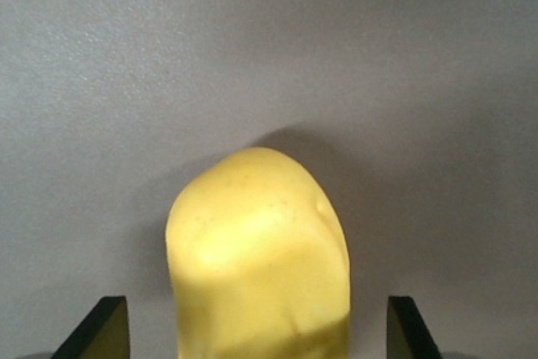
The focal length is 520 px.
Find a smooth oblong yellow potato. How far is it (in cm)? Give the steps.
Pixel: (255, 239)
Endpoints: (177, 310), (348, 292)
Apparent size = √((348 - 177)² + (310 - 292)²) = 172 px
Physical size ≈ 4.7 cm
Depth = focal length · physical size / apparent size = 520 · 4.7 / 172 = 14.2 cm
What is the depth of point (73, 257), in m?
0.18
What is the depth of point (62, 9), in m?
0.16
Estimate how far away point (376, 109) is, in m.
0.16
